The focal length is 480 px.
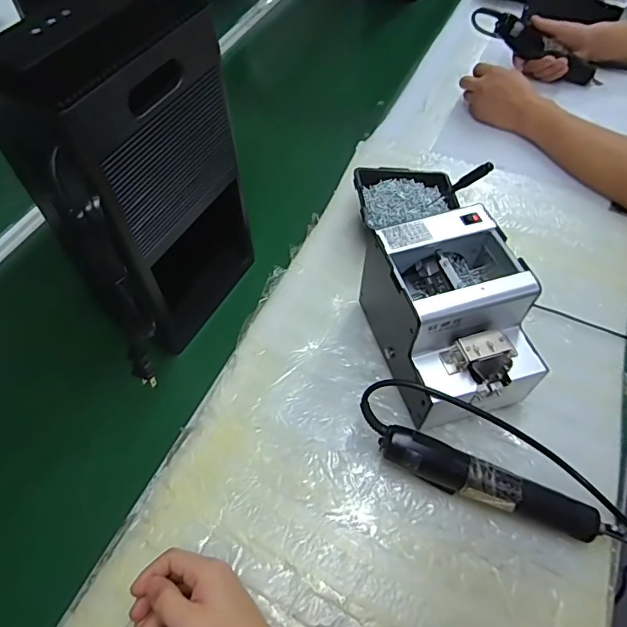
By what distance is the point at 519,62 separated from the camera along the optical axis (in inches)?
35.96

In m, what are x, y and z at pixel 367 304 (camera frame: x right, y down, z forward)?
(0.065, -0.011, 0.611)

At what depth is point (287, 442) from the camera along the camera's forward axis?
526mm

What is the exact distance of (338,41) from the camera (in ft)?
4.57

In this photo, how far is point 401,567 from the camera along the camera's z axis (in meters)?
0.47

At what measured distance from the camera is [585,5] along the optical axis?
0.97m

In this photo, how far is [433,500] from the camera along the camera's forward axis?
1.634 ft

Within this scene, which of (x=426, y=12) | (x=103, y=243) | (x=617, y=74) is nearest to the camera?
(x=103, y=243)

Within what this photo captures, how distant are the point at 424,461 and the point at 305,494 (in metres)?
0.12

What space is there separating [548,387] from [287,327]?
0.30 meters

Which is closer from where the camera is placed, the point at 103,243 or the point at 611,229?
the point at 103,243

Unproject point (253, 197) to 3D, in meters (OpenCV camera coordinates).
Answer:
(-0.105, -0.198, 0.807)

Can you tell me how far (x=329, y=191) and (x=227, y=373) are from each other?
350mm

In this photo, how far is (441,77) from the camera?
36.87 inches

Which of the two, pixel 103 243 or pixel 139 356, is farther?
pixel 139 356

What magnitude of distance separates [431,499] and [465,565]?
6.2 cm

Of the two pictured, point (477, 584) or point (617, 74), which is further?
point (617, 74)

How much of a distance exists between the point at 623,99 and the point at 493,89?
26.5 cm

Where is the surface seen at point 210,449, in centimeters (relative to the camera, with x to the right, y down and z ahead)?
(-11.4, 14.9, 52.0)

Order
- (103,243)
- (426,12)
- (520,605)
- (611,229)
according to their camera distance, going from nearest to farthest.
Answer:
(103,243) → (520,605) → (611,229) → (426,12)

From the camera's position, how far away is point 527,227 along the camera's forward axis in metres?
0.72

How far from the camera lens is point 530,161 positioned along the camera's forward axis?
0.79 metres

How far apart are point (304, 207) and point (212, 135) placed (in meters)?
0.28
